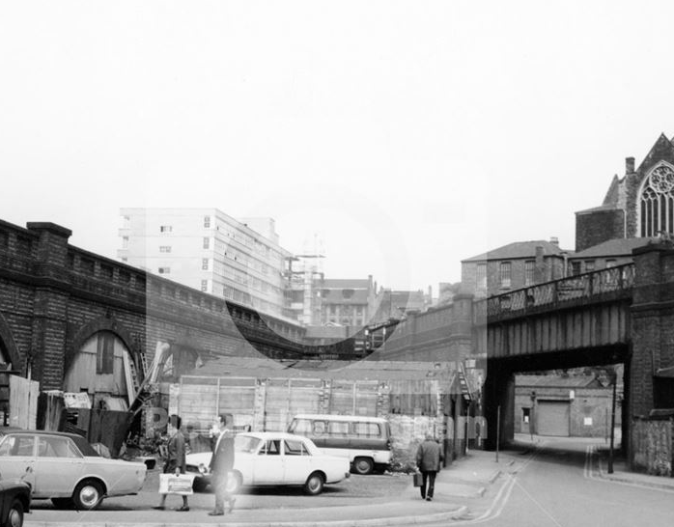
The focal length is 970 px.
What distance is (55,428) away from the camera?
2440 cm

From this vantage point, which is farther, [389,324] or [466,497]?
[389,324]

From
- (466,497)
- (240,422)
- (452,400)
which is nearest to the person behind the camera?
(466,497)

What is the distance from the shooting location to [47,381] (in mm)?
24840

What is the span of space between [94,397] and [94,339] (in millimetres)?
1686

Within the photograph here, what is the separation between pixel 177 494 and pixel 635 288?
2057 centimetres

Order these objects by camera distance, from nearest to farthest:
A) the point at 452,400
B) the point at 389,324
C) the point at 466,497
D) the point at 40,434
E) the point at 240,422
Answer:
the point at 40,434 → the point at 466,497 → the point at 240,422 → the point at 452,400 → the point at 389,324

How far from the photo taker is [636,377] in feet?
111

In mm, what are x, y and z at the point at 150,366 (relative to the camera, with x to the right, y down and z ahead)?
(-6140, 3379, 31724)

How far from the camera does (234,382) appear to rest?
95.6ft

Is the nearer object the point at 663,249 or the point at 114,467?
the point at 114,467

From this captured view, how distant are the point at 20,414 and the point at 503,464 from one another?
2118 cm

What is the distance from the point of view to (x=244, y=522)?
15641 mm

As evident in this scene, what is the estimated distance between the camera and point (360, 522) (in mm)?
16287

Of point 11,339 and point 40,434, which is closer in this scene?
point 40,434

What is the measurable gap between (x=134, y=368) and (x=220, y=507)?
15.1m

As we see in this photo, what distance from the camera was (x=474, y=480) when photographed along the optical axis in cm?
2791

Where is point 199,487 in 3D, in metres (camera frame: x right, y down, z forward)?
(-3.04, 4.95, 21.27)

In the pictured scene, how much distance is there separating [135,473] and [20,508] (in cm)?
453

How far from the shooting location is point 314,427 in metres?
27.4

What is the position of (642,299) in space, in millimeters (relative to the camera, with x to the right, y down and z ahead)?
(10668, 1268, 34119)

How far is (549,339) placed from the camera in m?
41.0

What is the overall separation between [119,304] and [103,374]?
2150 mm
